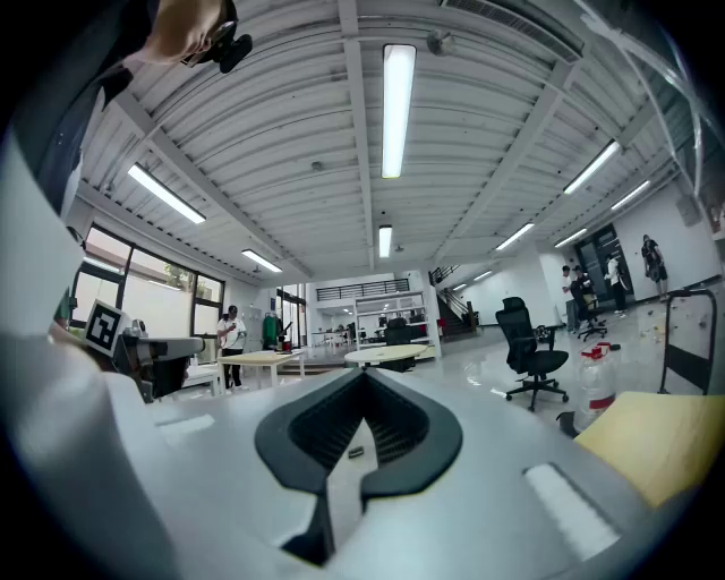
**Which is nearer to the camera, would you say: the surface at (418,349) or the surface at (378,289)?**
The surface at (418,349) is closer.

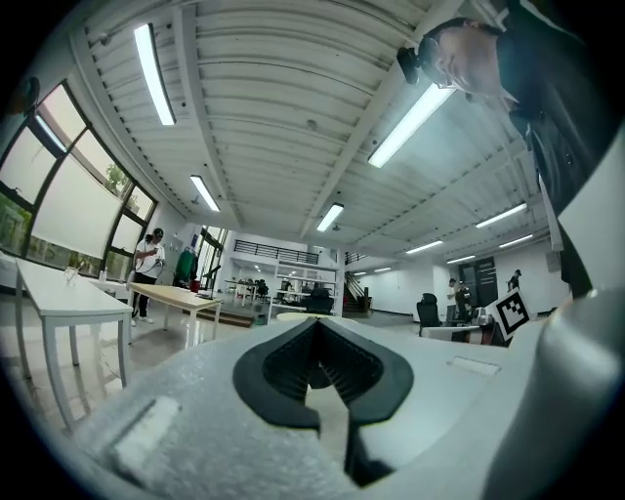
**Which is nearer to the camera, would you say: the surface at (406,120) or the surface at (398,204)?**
The surface at (406,120) is closer.

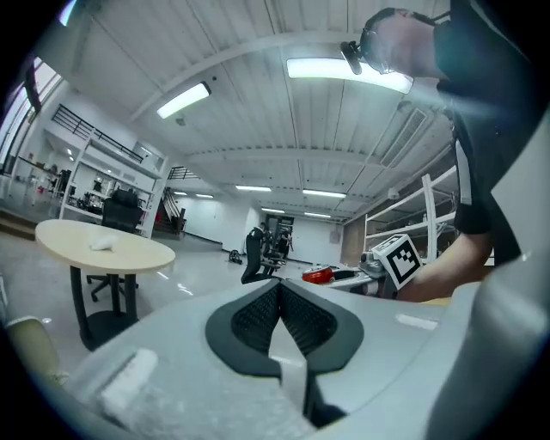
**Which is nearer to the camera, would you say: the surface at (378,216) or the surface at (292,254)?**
The surface at (378,216) is closer.

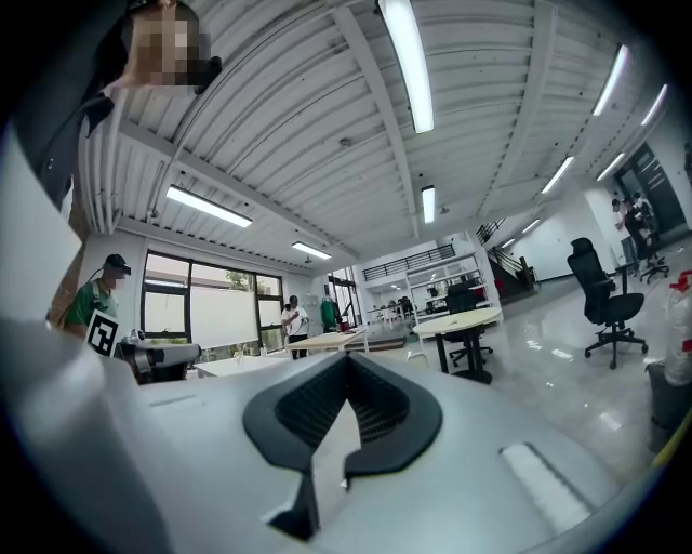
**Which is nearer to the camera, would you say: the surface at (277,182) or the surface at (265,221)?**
The surface at (277,182) is closer.

